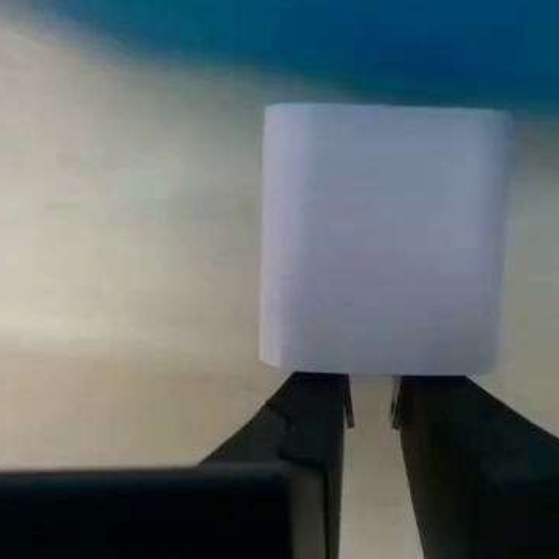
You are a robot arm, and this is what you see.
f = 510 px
object width the white block	0.041 m
camera range to the white block	0.081 m
